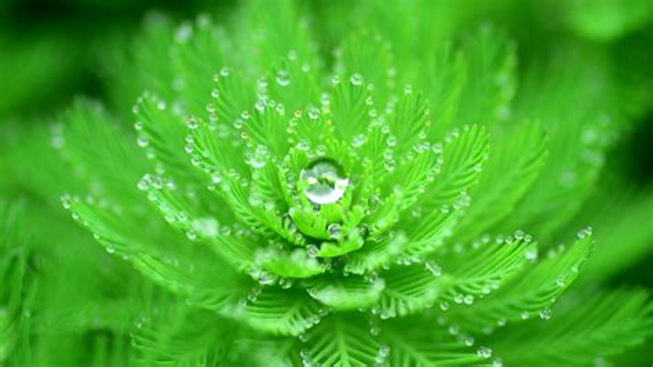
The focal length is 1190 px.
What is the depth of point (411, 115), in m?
0.125
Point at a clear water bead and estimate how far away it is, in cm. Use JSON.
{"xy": [324, 182], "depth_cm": 12.1}
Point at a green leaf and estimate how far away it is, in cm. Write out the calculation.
Location: (526, 290)
Endpoints: (463, 329), (591, 246)
Size in pixels = √((591 - 463)² + (329 - 246)²) = 153 px
True size ≈ 1.6 cm
Depth = focal length · true size / size in pixels = 1190 · 1.6 / 153 = 12.4 cm
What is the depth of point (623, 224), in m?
0.149
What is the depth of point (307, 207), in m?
0.118
